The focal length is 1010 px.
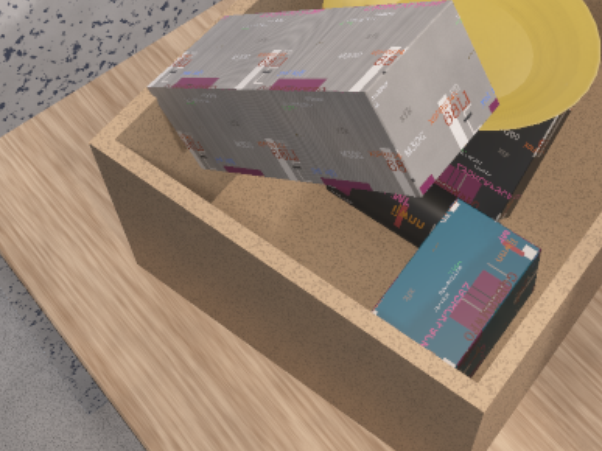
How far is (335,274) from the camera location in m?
0.780

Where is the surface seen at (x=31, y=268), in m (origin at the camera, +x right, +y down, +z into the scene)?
(-0.213, 0.034, 0.797)

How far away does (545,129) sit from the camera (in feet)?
2.328

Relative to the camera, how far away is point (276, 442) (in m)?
0.719

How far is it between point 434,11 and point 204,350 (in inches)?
13.22

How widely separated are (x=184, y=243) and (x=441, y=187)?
20.5cm

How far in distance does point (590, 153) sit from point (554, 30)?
0.132 meters

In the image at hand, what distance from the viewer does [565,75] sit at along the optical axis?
0.705 meters

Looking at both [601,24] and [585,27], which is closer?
[585,27]

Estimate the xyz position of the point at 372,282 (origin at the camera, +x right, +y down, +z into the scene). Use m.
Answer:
(0.055, 0.044, 0.775)

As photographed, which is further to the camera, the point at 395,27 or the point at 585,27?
the point at 585,27

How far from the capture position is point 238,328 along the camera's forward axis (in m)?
0.743

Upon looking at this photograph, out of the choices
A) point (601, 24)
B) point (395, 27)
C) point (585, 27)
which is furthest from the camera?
point (601, 24)

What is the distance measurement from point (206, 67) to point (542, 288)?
1.029 feet

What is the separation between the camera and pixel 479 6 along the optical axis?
754 millimetres

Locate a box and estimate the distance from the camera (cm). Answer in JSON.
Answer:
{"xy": [462, 286], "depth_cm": 63.9}

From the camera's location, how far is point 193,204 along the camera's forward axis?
621 millimetres

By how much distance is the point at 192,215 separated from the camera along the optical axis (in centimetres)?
62.1
